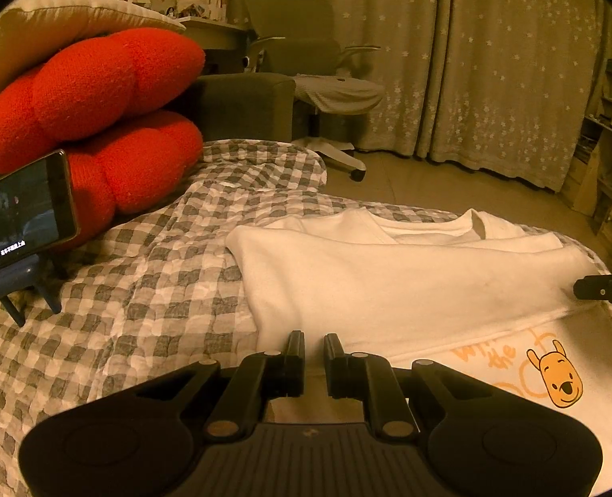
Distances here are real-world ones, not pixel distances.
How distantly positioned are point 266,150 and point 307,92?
70.6cm

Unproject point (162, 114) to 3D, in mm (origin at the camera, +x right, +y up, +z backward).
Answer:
(-210, 200, -371)

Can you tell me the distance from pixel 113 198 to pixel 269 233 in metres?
0.203

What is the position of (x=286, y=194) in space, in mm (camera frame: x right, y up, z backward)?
(-24, 68, -370)

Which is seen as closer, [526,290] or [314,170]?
[526,290]

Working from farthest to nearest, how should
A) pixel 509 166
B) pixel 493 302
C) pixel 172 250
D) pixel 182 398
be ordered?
1. pixel 509 166
2. pixel 172 250
3. pixel 493 302
4. pixel 182 398

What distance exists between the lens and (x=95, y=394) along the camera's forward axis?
139mm

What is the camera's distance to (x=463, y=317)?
7.70 inches

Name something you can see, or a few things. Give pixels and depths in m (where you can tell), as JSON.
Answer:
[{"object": "phone", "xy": [26, 209]}, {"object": "grey checked blanket", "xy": [146, 293], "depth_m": 0.211}, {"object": "white T-shirt", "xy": [387, 281], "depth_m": 0.219}]

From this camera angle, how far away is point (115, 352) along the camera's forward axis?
0.168 meters

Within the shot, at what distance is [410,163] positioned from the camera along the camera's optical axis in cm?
172.3

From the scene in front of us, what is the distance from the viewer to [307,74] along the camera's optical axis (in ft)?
4.540

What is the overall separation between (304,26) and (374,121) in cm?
70.9

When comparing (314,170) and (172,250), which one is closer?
(172,250)

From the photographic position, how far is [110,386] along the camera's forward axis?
5.76 inches

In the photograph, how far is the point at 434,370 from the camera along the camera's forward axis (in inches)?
3.30

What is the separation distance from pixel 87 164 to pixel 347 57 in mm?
1615

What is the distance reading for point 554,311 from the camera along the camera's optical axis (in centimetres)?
19.9
